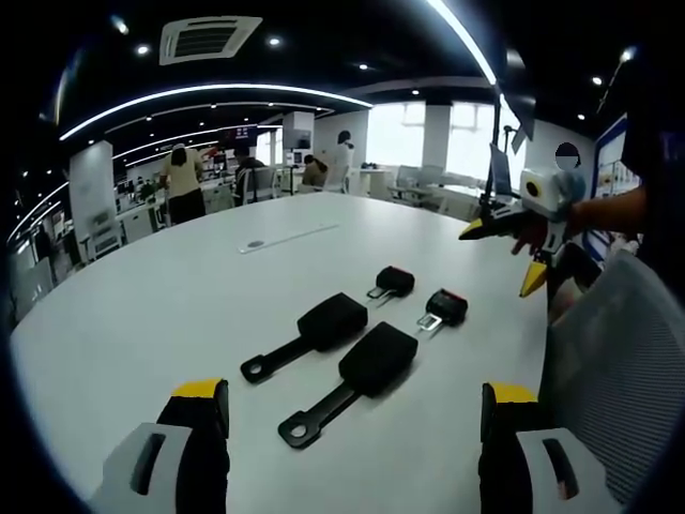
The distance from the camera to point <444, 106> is 366.4 centimeters.
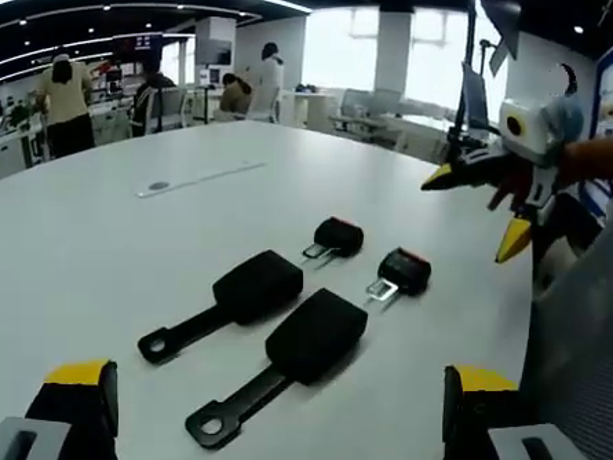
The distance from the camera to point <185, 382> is 18.3 centimeters.
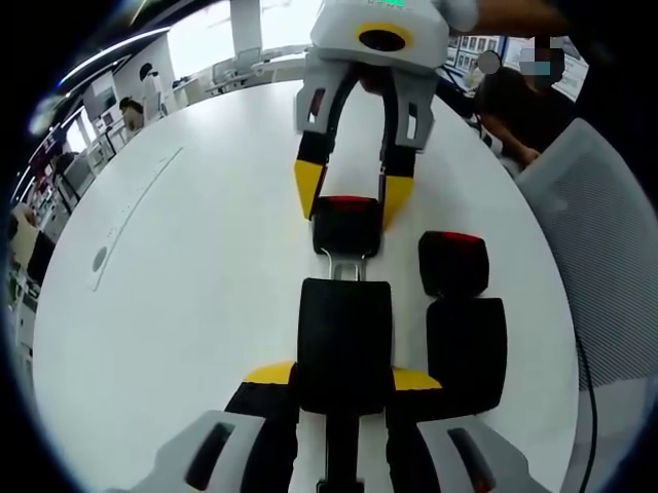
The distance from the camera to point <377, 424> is 10.6 centimeters.
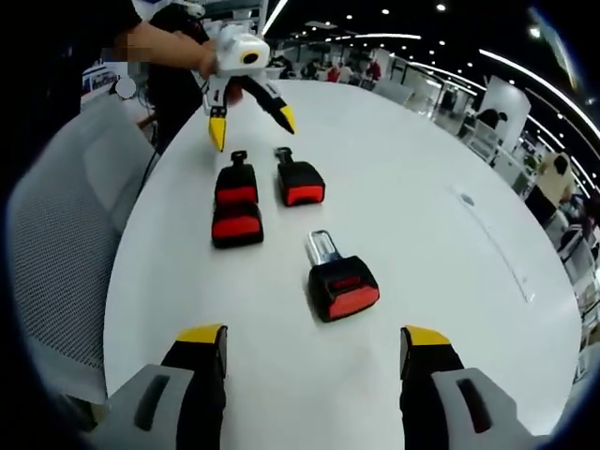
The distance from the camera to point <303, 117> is 49.5 centimeters.
